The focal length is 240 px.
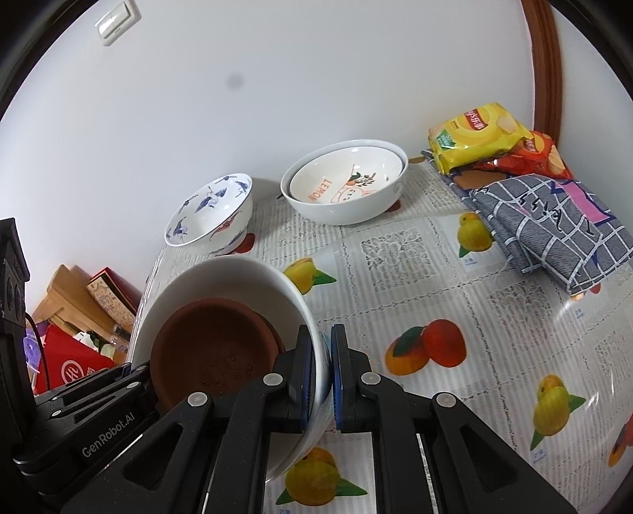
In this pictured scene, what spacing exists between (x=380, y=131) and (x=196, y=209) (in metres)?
0.385

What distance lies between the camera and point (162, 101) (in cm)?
29.0

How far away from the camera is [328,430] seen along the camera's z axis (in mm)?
194

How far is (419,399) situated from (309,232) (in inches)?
12.67

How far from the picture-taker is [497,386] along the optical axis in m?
0.168

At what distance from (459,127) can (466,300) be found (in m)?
0.294

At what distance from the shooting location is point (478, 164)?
333 millimetres

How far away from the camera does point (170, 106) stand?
0.303m

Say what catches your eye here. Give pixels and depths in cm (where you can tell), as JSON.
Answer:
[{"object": "larger white bowl", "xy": [346, 213], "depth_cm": 30.3}, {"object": "folded grey checked cloth", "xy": [553, 225]}, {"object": "blue crane-pattern bowl", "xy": [209, 216], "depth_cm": 44.3}]

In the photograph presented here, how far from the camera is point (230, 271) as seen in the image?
0.133 meters

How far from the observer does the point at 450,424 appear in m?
0.052

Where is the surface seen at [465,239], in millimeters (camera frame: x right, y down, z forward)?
(188, -39, 279)

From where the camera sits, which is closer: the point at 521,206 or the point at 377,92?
the point at 521,206

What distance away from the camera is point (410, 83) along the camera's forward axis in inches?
12.76

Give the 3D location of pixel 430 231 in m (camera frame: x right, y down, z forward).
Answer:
(0.145, -0.052, 0.301)

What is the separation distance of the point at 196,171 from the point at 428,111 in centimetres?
47.1

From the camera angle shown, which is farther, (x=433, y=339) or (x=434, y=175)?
(x=434, y=175)

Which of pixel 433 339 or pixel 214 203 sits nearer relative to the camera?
pixel 433 339
